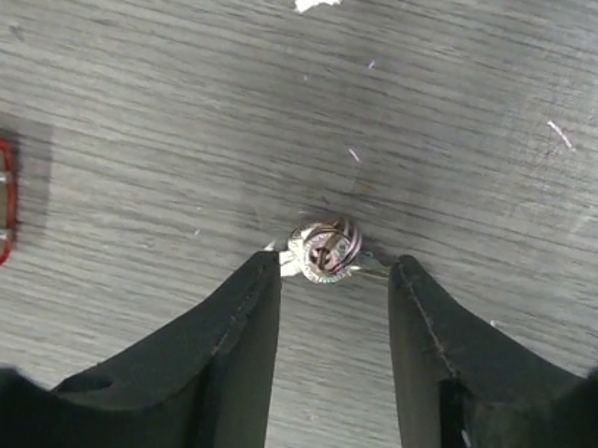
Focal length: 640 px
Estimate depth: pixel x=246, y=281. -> I'd say 4.9 in.
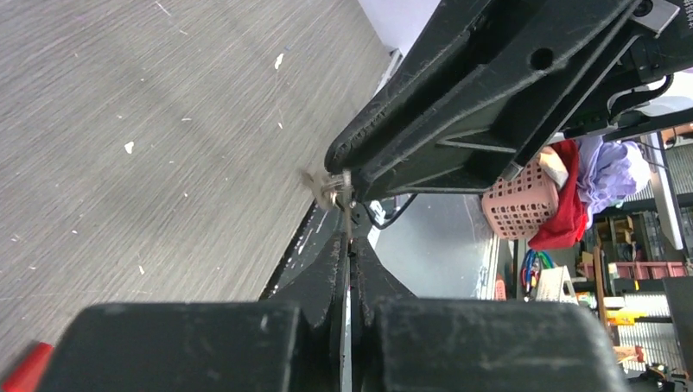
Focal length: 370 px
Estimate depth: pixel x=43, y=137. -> I'd say 10.9 in.
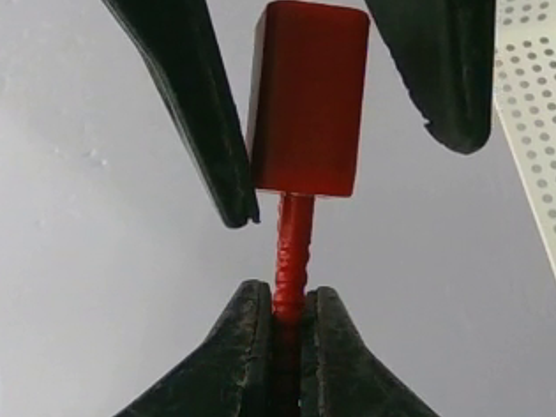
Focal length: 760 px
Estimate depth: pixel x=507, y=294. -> I'd say 26.8 in.
